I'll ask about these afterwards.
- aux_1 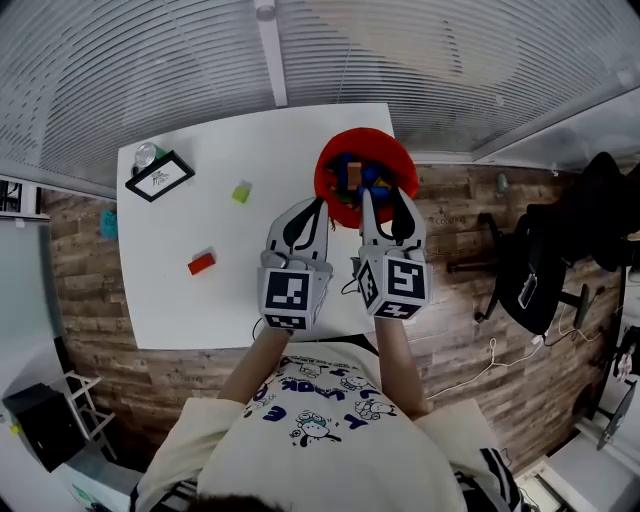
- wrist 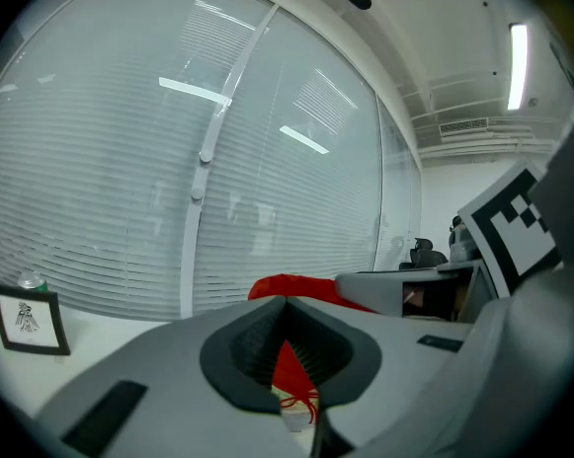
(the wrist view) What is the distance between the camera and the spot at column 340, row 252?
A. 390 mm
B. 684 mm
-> B
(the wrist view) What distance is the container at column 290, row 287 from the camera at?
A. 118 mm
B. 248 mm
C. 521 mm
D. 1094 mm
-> B
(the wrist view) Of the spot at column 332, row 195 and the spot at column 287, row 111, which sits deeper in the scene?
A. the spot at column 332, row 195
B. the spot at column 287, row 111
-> A
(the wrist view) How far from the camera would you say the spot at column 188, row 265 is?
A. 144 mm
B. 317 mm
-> B
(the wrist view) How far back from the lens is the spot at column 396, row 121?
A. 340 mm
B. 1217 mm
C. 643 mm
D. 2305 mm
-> B
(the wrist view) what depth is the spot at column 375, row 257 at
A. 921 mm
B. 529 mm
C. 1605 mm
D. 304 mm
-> A
